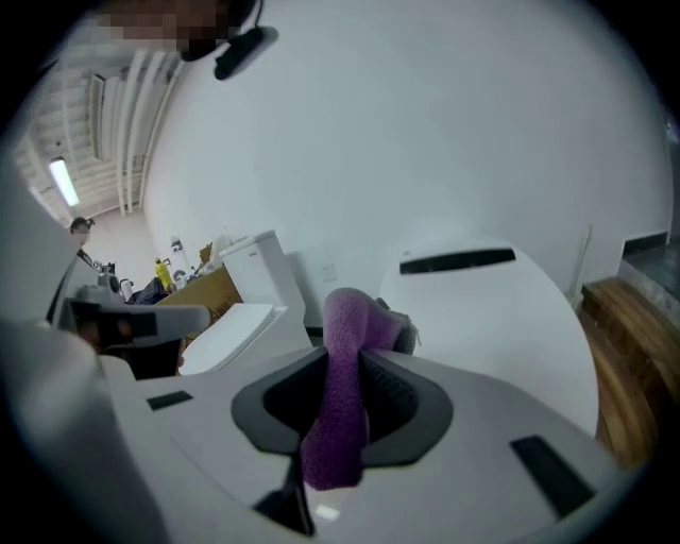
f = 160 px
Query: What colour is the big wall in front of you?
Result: The wall is white.
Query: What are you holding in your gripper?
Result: I'm holding a soft, fuzzy purple cloth.
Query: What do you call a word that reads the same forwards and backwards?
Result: A word that reads the same both ways is called a palindrome.
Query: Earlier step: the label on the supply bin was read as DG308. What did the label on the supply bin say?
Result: The label on the supply bin said DG308.
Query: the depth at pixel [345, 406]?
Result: about 8.0 cm
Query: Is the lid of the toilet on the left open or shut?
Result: It is shut.
